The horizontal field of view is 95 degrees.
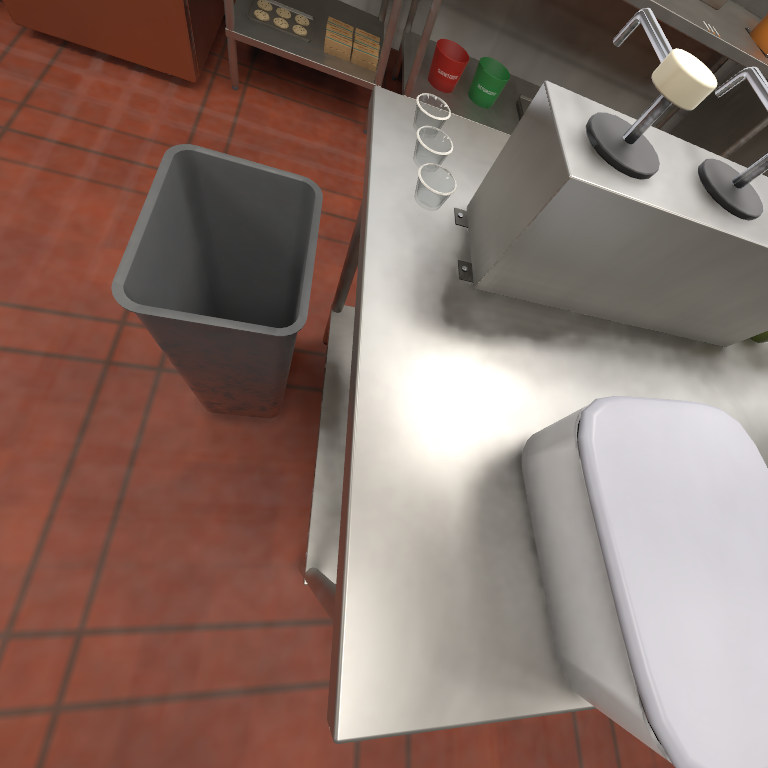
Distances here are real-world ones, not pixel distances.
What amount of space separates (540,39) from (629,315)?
258.5 cm

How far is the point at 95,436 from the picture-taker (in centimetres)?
107.3

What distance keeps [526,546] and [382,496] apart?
17.9 cm

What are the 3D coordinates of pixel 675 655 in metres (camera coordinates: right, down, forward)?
(0.231, 0.215, 0.275)

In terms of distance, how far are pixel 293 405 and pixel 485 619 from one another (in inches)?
41.23

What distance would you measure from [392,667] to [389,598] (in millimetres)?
54

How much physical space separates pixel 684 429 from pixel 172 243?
95.2 centimetres

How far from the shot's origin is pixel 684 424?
1.236 feet

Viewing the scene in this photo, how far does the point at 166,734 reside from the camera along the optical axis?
886 millimetres

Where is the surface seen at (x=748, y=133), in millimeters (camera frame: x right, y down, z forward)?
(2038, -1400, 1942)

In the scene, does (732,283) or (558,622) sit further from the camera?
(732,283)

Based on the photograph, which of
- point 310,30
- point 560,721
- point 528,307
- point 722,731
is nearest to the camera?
point 722,731

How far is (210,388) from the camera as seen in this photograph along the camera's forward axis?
3.148 feet

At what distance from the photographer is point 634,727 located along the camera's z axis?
278mm

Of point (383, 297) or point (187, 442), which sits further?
point (187, 442)

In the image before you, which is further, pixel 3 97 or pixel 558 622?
pixel 3 97

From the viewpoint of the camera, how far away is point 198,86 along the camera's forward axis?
5.697 feet

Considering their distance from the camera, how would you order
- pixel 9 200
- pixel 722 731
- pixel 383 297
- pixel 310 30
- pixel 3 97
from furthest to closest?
pixel 310 30 → pixel 3 97 → pixel 9 200 → pixel 383 297 → pixel 722 731

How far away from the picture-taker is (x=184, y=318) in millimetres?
599

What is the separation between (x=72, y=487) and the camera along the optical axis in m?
1.011

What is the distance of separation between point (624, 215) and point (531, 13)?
2.613 metres

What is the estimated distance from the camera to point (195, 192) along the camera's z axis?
2.686 feet

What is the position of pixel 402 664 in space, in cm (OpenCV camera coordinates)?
(1.7, 25.7, 31.8)
